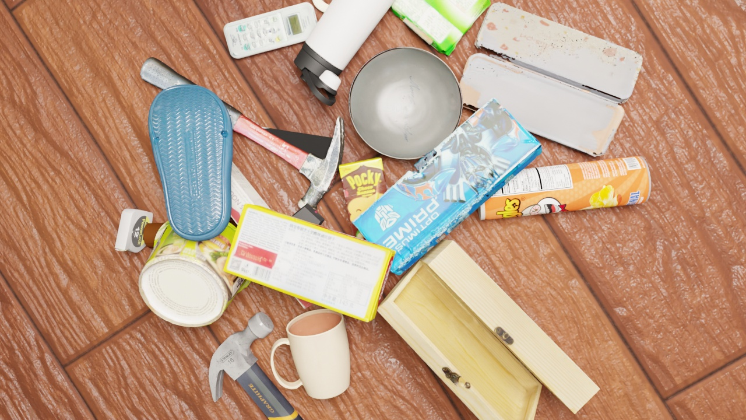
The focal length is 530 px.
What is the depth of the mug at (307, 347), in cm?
74.8
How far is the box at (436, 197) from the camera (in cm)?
67.7
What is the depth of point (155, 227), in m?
0.767
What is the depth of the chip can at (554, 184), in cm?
70.8
